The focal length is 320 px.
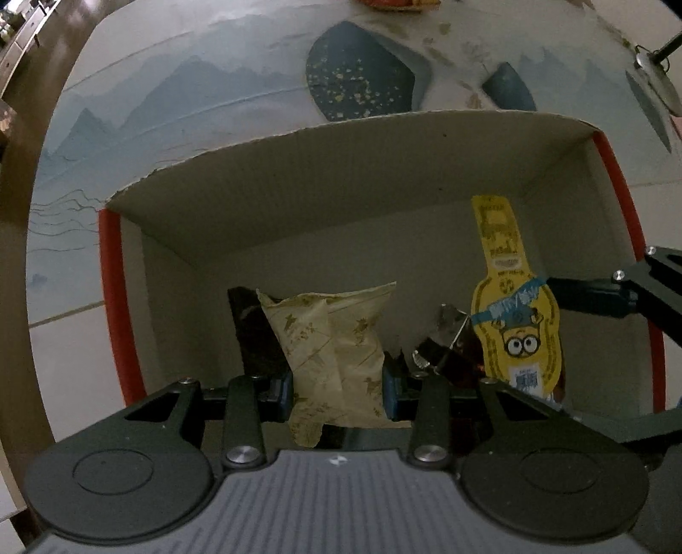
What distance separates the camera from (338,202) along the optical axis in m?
0.183

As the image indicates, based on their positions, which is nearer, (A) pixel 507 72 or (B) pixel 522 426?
(B) pixel 522 426

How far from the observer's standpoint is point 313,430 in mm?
128

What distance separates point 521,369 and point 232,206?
0.539 feet

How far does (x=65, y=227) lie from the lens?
20.8cm

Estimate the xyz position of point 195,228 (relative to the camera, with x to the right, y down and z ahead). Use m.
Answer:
(-0.076, -0.029, 0.158)

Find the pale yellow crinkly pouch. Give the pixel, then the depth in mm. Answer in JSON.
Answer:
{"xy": [337, 345], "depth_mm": 127}

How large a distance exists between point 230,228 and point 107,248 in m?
0.076

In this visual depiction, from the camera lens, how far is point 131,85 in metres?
0.233

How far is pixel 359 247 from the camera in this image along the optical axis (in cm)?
21.6

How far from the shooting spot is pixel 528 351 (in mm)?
136

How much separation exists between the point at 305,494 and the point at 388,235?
188mm

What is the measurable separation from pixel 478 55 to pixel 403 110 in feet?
0.483

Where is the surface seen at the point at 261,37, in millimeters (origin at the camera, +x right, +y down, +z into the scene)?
(-77, -251, 248)

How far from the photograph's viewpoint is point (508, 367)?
0.135 meters

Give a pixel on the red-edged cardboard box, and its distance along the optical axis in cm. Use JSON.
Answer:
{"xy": [384, 178], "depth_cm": 16.8}

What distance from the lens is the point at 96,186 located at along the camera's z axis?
0.708 ft

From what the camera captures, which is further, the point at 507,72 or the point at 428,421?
the point at 507,72

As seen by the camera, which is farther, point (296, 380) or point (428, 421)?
point (296, 380)
